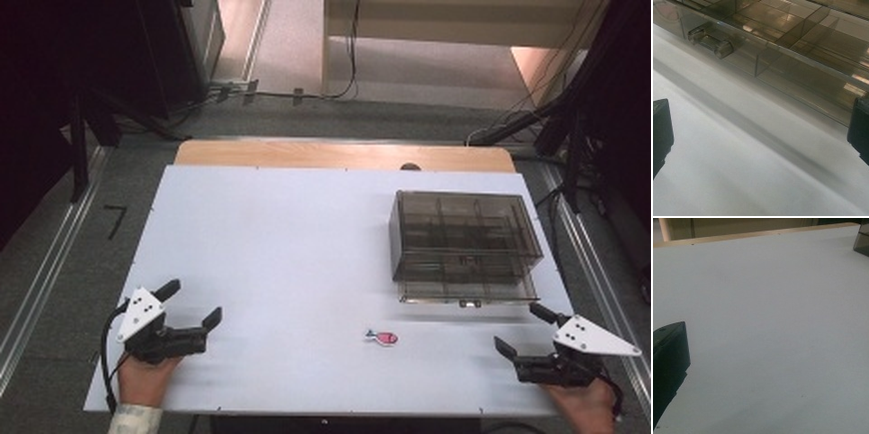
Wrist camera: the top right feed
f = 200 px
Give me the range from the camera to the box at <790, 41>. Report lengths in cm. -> It's roughly 15.3 cm from the lens.
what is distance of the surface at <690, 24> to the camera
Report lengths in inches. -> I'd estimate 5.4 in.
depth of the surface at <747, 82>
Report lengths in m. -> About 0.183 m from the camera.
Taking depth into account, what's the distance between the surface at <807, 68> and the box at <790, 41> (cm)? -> Around 5.9 cm, point to point.
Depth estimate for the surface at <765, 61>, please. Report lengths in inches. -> Maybe 4.6 in.
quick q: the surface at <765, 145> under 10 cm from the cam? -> no
